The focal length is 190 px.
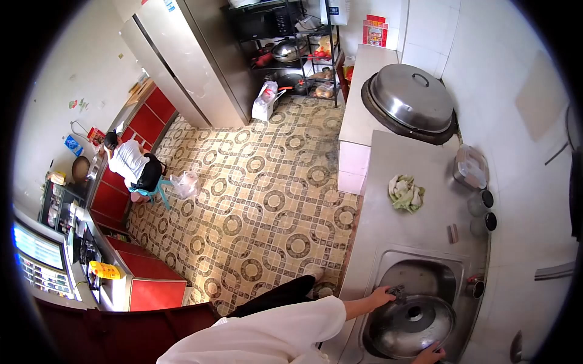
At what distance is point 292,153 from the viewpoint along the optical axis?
5.731 ft

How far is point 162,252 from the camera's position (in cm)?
154.4

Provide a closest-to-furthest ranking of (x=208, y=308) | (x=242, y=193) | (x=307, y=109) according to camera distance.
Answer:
(x=208, y=308) < (x=242, y=193) < (x=307, y=109)

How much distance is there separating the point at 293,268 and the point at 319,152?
104.6 centimetres

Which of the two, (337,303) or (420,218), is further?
(420,218)

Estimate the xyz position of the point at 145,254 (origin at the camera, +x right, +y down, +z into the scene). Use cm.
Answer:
(-186.8, 74.3, 161.6)

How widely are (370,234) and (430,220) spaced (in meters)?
0.266

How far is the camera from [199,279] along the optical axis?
1.393 metres

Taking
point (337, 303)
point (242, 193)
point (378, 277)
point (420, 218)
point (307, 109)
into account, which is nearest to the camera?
point (337, 303)

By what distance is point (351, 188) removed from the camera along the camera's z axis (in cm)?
137.3

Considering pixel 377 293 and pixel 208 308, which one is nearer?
pixel 377 293

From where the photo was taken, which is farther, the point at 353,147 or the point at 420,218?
the point at 353,147

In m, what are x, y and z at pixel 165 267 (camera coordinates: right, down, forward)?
(-1.395, 0.775, 1.464)

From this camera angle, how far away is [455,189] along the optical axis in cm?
60.5

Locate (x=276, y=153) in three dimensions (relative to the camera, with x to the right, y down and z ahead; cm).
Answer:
(-22.0, -38.4, 177.6)

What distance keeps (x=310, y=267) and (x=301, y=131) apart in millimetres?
1300

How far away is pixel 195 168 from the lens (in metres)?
1.890

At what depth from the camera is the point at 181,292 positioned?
1.238 metres

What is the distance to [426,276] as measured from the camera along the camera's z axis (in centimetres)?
61.2

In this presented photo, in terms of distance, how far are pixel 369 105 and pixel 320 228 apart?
0.955 metres

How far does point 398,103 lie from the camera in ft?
2.814

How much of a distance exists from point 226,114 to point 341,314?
6.826 ft

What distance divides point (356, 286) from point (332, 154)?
1306 millimetres
